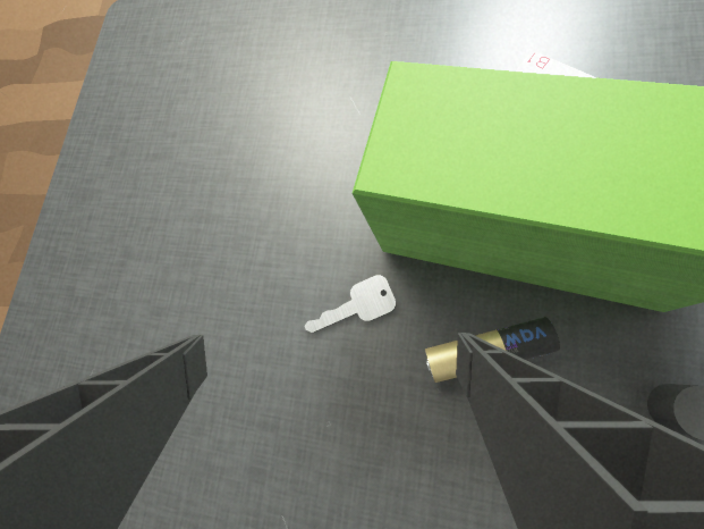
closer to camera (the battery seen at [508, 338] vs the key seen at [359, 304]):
the battery
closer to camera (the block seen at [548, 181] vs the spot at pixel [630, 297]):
the block seen at [548, 181]
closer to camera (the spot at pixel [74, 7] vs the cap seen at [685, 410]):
the cap seen at [685, 410]
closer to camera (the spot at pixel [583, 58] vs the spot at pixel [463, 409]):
the spot at pixel [463, 409]
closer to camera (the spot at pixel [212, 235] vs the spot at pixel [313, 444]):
the spot at pixel [313, 444]
